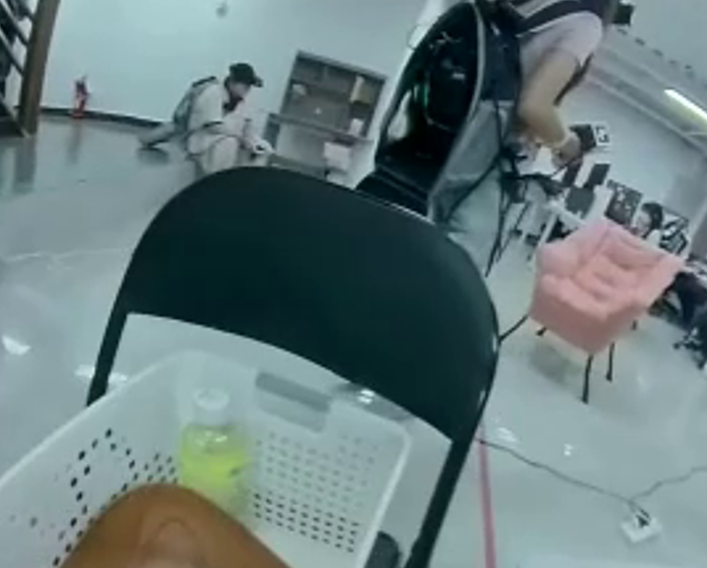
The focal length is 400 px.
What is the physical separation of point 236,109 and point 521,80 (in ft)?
9.130

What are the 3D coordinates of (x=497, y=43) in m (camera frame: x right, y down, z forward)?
(0.284, -0.587, 0.901)

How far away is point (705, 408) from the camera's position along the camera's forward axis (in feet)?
6.275

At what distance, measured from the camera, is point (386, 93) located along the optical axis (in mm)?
3788

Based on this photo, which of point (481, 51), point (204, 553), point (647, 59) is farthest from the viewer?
point (647, 59)

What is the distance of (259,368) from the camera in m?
0.416

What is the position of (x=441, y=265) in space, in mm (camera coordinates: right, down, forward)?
(86, -20, 409)

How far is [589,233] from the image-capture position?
2087mm

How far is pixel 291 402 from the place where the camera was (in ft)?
1.295

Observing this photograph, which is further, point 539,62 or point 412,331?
point 539,62

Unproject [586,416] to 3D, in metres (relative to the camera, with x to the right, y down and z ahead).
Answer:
(1.050, 0.586, 1.552)

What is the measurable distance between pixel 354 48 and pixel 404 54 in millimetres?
446

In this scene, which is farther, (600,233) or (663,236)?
(663,236)

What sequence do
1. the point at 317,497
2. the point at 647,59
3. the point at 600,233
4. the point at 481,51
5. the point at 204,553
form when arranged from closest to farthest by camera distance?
the point at 204,553 → the point at 317,497 → the point at 481,51 → the point at 600,233 → the point at 647,59

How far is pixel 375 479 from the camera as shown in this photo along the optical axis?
37.1 cm

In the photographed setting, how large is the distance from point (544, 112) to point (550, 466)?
1.142 meters

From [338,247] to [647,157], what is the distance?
5.993 meters

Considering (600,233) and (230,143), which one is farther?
(230,143)

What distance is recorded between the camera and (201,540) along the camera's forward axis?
332 mm

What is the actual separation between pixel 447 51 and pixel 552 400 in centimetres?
146.4

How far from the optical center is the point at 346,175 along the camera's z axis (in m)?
3.902

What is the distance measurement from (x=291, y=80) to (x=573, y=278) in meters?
3.168

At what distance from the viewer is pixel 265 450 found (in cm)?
41.8
